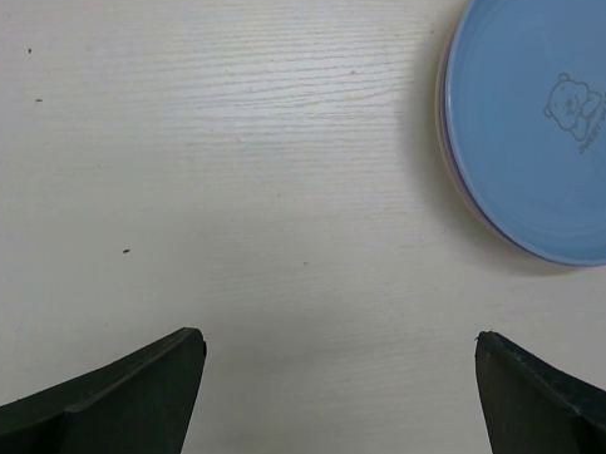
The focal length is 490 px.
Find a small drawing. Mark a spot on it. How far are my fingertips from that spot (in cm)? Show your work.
Where the fingertips would meet: pixel (336, 342), depth ≈ 14.9 cm
Small drawing: pixel (574, 105), depth ≈ 31.5 cm
Ahead = object depth - fingertip depth = 31.5 - 14.9 = 16.6 cm
Right of the fingertips ≈ 14.7 cm
Down from the fingertips ≈ -13.4 cm
Straight-line distance = √(ahead² + right² + down²) = √(16.6² + 14.7² + (-13.4)²) = 25.9 cm
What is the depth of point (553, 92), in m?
0.31
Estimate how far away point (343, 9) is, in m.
0.30
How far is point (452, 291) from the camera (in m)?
0.34
